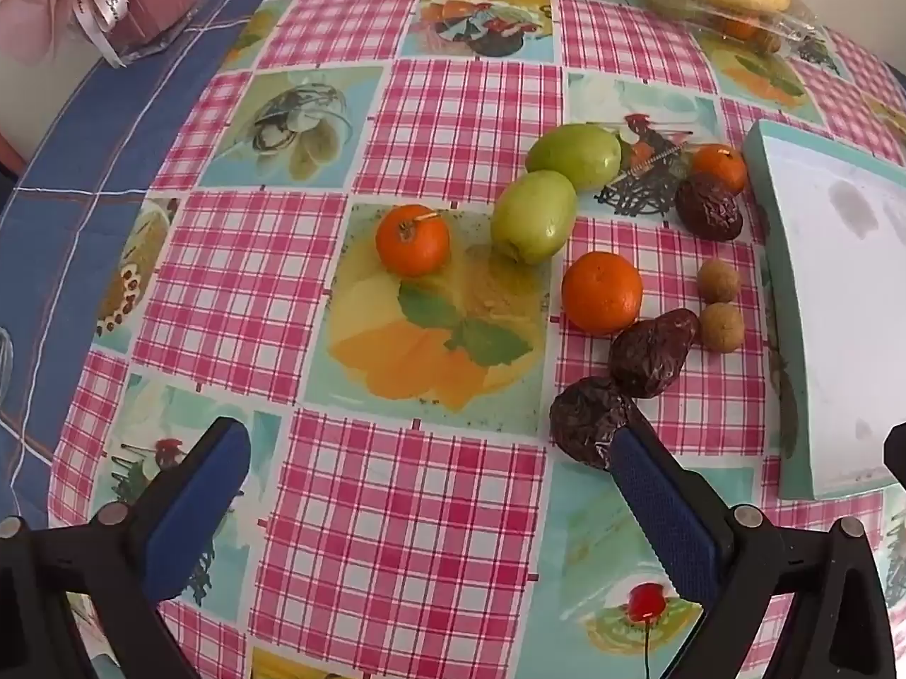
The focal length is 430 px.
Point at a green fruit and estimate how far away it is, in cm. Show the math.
Position in the image: (534, 213)
Edge pixels: (499, 197), (570, 232)
Apparent span = √((570 - 499)² + (232 - 197)²) = 79 px
Physical span ≈ 3.7 cm
Distance = focal length × physical span / apparent span = 430 × 3.7 / 79 = 20.1 cm
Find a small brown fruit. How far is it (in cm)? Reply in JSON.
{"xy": [723, 327], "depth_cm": 16.9}
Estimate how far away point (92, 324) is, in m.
0.232
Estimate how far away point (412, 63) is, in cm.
27.9
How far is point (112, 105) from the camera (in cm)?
32.9
